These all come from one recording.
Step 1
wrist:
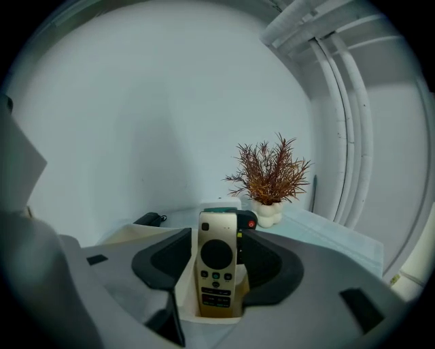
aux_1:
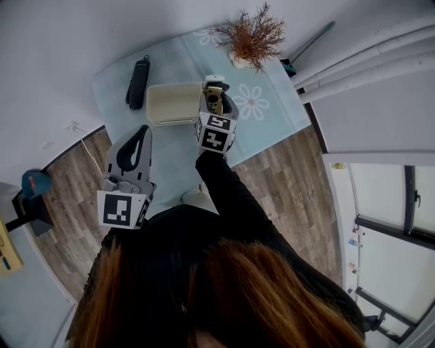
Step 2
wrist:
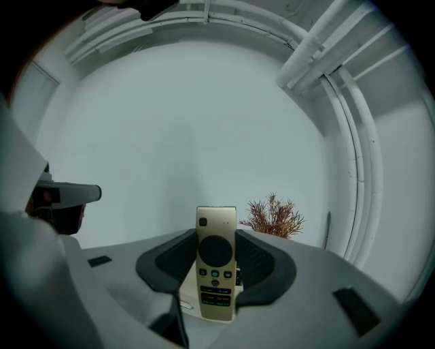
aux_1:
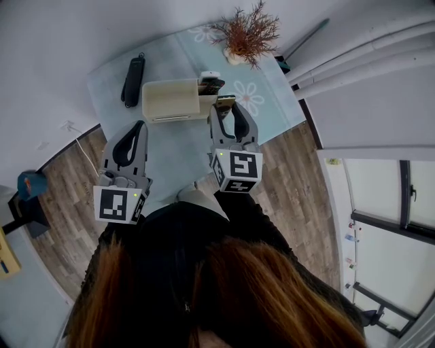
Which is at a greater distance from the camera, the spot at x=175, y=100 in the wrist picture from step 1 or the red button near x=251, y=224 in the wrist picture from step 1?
The spot at x=175, y=100 in the wrist picture from step 1.
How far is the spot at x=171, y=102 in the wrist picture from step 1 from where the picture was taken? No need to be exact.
379 millimetres.
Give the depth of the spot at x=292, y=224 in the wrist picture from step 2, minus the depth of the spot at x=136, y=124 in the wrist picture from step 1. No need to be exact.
-61 millimetres.
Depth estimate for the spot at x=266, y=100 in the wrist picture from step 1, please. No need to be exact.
503 millimetres.
